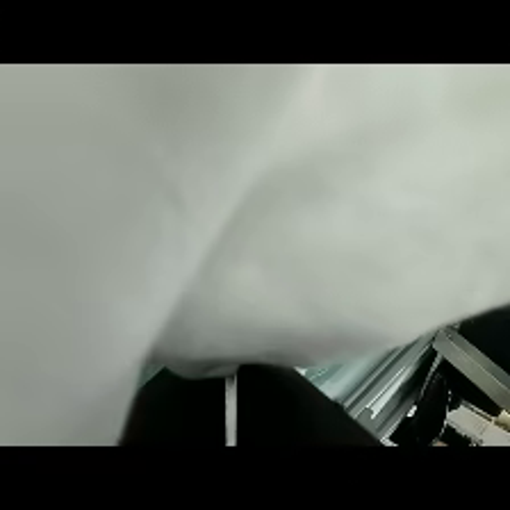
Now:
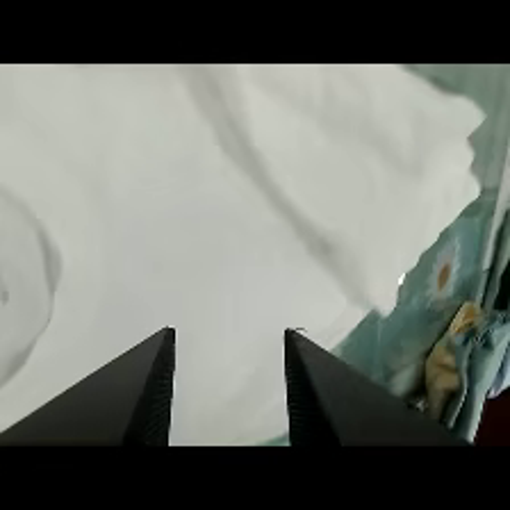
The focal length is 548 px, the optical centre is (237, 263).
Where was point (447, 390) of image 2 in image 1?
out of view
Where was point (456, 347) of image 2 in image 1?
out of view
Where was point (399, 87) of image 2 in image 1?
out of view
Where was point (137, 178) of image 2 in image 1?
out of view
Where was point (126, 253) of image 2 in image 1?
out of view
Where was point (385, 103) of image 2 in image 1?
out of view
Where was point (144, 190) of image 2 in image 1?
out of view
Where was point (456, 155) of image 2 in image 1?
out of view
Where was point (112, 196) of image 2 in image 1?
out of view
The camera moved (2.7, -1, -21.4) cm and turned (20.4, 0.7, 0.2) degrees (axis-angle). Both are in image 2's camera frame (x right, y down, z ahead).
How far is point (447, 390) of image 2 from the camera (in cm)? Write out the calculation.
In image 1: out of view, so can't triangulate
Depth by eye ≈ 80.2 cm
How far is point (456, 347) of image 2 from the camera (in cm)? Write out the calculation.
In image 1: out of view, so can't triangulate
Depth by eye ≈ 79.0 cm
